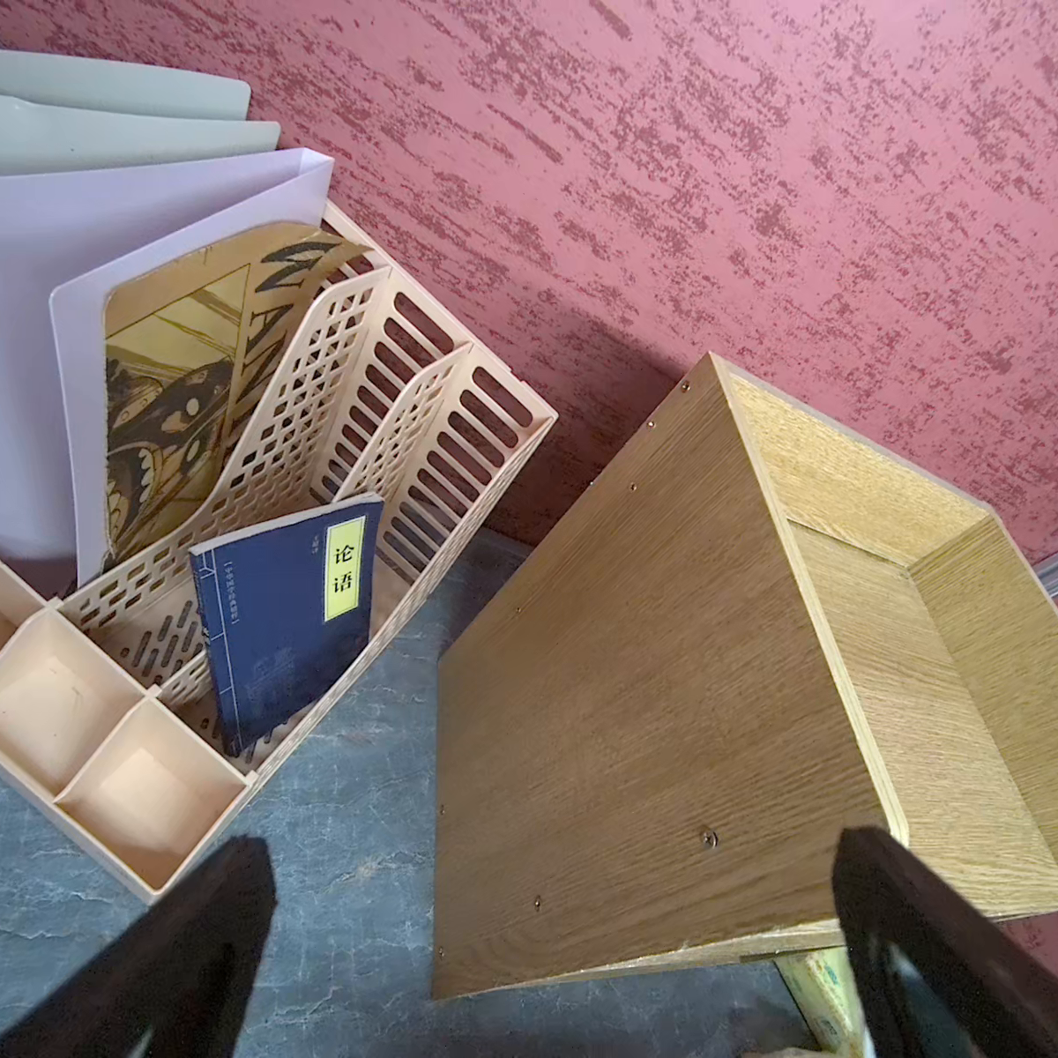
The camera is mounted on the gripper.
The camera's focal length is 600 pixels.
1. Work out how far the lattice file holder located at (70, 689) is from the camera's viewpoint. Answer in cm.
40.4 cm
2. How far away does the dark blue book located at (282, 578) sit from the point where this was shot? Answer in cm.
42.2 cm
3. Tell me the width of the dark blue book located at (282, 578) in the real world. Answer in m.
0.132 m
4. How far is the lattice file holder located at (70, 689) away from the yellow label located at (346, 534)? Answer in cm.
20.4 cm
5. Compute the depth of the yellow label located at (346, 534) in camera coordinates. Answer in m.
0.444 m
